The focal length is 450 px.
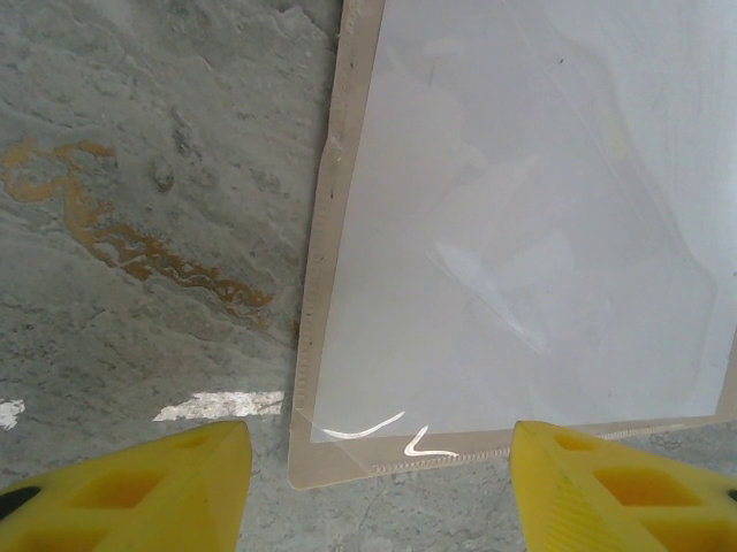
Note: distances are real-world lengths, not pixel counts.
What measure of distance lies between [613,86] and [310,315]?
128 millimetres

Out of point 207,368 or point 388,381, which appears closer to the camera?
point 207,368

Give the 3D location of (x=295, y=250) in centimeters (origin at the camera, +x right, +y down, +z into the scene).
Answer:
(-2.1, -0.7, 11.8)

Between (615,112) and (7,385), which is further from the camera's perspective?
(615,112)

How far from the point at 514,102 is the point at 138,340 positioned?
0.405 ft

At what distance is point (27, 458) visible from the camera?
0.333 feet

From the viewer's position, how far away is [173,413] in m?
0.11

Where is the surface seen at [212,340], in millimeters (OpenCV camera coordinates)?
(-41, 16, 114)

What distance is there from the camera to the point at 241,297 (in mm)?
115

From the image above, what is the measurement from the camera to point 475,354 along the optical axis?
0.15 m

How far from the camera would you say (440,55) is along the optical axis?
0.12m

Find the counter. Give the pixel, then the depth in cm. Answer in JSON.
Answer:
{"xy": [137, 173], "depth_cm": 9.9}

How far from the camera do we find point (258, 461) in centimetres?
12.6

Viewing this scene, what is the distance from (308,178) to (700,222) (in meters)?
0.17

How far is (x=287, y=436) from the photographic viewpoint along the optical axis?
0.13m

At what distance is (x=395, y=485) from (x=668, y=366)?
0.14 m

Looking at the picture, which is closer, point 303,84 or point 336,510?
point 303,84

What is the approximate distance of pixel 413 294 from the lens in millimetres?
136
